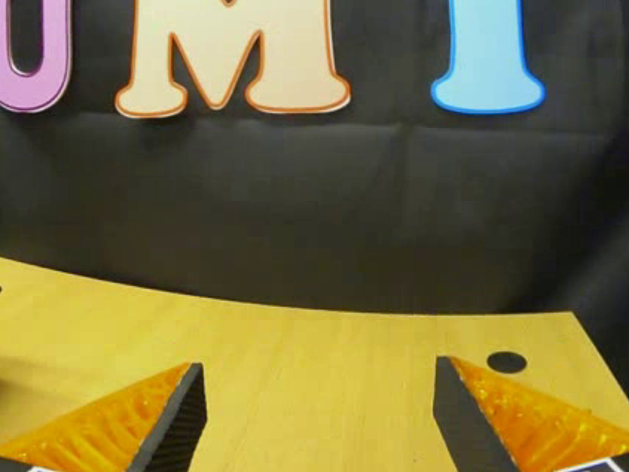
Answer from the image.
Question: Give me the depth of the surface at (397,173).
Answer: 26.9 inches

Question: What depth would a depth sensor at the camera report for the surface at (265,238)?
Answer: 29.5 inches

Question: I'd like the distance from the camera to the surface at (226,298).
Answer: 31.7 inches

